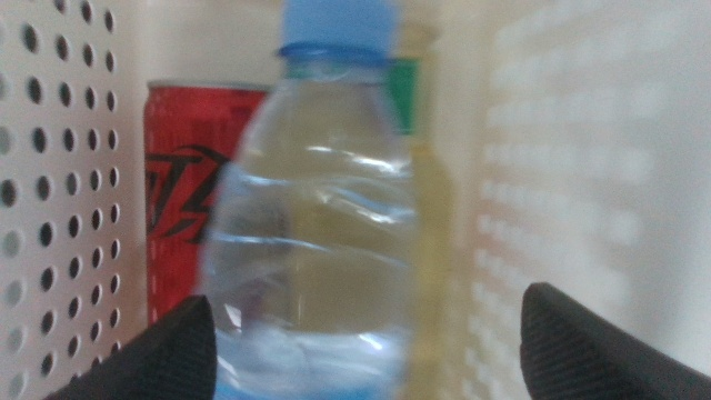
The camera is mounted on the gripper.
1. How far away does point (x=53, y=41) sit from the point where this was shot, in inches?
Its depth is about 6.7 inches.
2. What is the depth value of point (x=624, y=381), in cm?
I'd estimate 7.9 centimeters.
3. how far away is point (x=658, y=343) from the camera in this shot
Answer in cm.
Estimated at 25.9 centimeters.
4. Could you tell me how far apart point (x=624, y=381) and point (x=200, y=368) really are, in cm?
About 8.0 centimeters apart.
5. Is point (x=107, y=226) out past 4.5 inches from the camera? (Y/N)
Y
